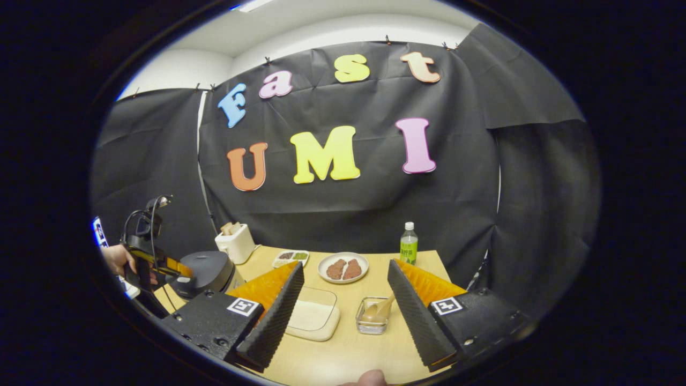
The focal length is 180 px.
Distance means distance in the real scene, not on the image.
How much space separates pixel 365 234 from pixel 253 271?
0.609 meters

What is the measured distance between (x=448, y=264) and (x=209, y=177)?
5.498ft

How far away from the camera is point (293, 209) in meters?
0.939

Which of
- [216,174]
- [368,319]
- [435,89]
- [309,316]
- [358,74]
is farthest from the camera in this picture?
[216,174]

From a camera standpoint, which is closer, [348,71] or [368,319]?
[368,319]

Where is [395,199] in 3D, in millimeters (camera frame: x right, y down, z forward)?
(258, 17, 823)

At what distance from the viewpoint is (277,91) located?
79.9 cm

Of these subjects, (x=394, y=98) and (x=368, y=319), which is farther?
(x=394, y=98)

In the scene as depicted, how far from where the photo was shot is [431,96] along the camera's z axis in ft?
2.206

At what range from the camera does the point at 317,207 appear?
3.005 ft

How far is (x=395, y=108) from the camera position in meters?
0.747

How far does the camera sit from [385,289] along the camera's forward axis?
490mm

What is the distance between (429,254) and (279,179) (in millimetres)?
882

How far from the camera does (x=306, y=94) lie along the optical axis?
2.611 ft

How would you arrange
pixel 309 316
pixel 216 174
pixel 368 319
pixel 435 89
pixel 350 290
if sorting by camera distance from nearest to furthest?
1. pixel 368 319
2. pixel 309 316
3. pixel 350 290
4. pixel 435 89
5. pixel 216 174

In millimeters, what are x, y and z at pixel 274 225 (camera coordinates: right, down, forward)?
(-421, 201, 966)

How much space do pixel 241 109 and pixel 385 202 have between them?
1.117 metres

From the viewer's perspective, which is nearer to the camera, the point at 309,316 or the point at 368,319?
the point at 368,319

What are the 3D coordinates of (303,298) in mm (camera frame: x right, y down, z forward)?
(-136, 393, 473)

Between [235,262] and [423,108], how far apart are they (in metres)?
1.298

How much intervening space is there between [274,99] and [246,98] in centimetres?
23.5

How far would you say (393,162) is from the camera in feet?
2.609

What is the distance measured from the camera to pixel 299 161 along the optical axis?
0.898 meters
